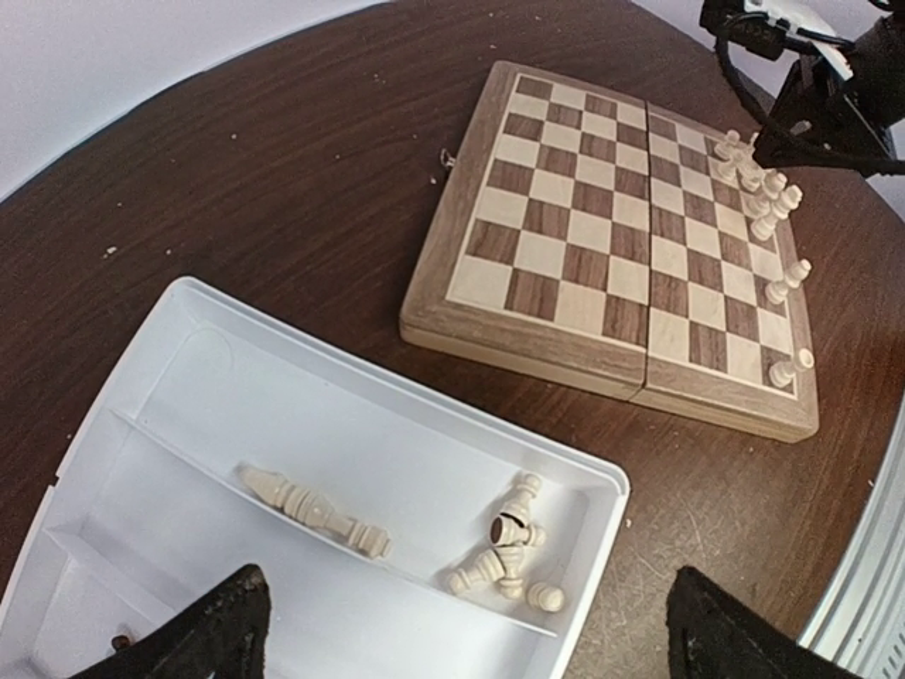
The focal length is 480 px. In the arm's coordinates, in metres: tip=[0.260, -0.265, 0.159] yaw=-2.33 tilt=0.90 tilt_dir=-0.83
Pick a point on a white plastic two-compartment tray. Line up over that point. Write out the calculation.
White plastic two-compartment tray: at (149, 519)
Going straight down, the gripper lands at: (442, 587)
Error right in the picture ≈ -0.164 m
Error up in the picture ≈ 0.018 m
Picture right, in the arm's axes = (cos(yaw), sin(yaw)) = (cos(-2.33), sin(-2.33)) = (-0.688, -0.725)
Picture up, in the arm's axes = (-sin(yaw), cos(yaw)) = (0.725, -0.688)
Move = error right × picture right + error up × picture up = -0.164 × (-0.688, -0.725) + 0.018 × (0.725, -0.688) = (0.126, 0.107) m
New position = tip + move = (0.260, -0.265) + (0.126, 0.107) = (0.386, -0.158) m
Distance to move = √(0.126² + 0.107²) = 0.165 m
Already lined up (within 0.02 m)? 0.165 ≥ 0.02, so no
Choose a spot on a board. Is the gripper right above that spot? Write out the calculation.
Board: at (591, 262)
Going straight down, the gripper lands at: (442, 587)
Error right in the picture ≈ 0.088 m
Error up in the picture ≈ 0.188 m
Picture right, in the arm's axes = (cos(yaw), sin(yaw)) = (cos(-2.33), sin(-2.33)) = (-0.688, -0.725)
Picture up, in the arm's axes = (-sin(yaw), cos(yaw)) = (0.725, -0.688)
Move = error right × picture right + error up × picture up = 0.088 × (-0.688, -0.725) + 0.188 × (0.725, -0.688) = (0.076, -0.193) m
New position = tip + move = (0.260, -0.265) + (0.076, -0.193) = (0.336, -0.458) m
Distance to move = √(0.076² + (-0.193)²) = 0.207 m
Lined up (within 0.02 m)? 0.207 ≥ 0.02, so no
